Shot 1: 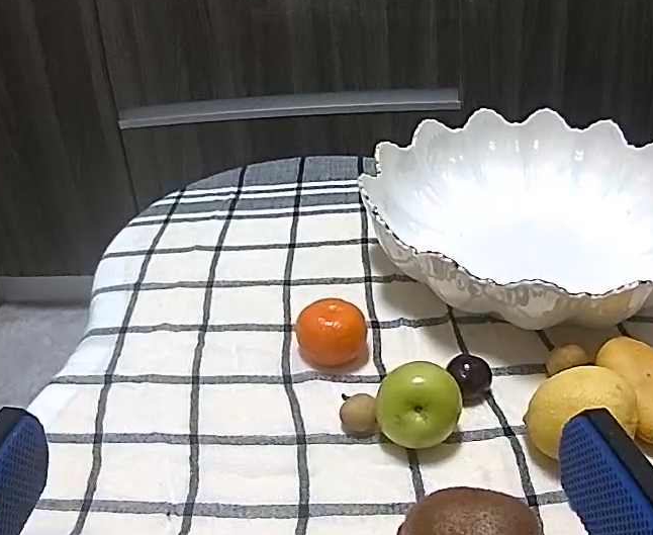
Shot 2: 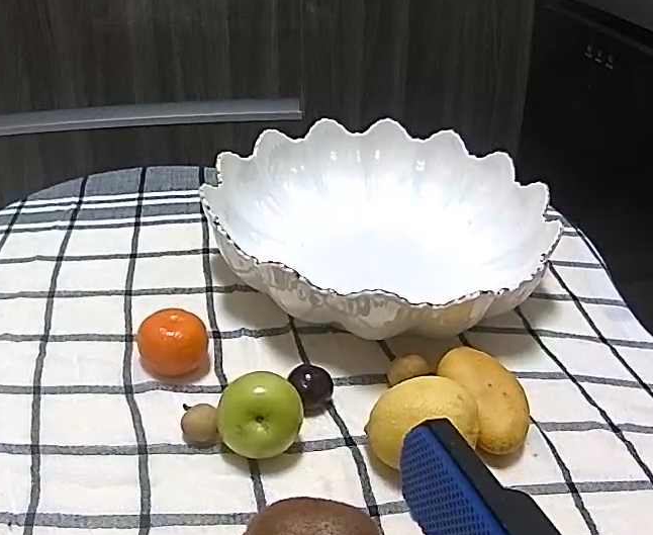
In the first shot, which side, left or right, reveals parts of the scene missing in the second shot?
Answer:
Left
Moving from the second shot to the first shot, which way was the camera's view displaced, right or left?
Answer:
Left
